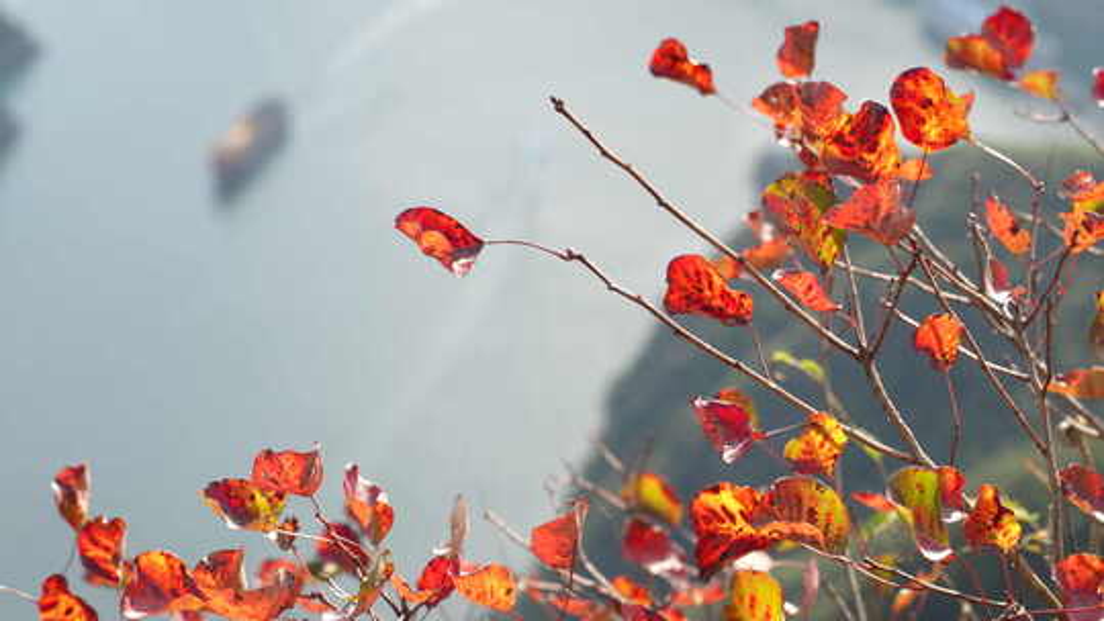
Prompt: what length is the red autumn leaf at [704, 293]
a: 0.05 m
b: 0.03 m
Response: a

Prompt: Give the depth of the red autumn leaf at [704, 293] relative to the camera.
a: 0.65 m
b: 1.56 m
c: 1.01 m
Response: c

